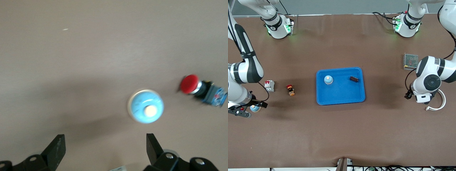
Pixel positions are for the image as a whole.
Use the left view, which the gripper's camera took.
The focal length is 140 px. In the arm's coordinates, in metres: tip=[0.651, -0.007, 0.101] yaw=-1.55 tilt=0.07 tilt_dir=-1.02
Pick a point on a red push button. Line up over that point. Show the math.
Red push button: at (201, 88)
Going straight down, the gripper lands at: (105, 112)
Error right in the image ≈ 0.175 m
Error up in the image ≈ 0.046 m
Image right, in the arm's axes = (cos(yaw), sin(yaw)) = (cos(-1.55), sin(-1.55)) = (0.021, -1.000)
Image up, in the arm's axes = (-sin(yaw), cos(yaw)) = (1.000, 0.021)
Move = error right × image right + error up × image up = 0.175 × (0.021, -1.000) + 0.046 × (1.000, 0.021) = (0.050, -0.174) m
Target = tip + move = (0.651, -0.007) + (0.050, -0.174) = (0.701, -0.181) m
Length of the move = √(0.050² + (-0.174)²) = 0.181 m
Lined up before moving (within 0.02 m)? 0.181 ≥ 0.02, so no
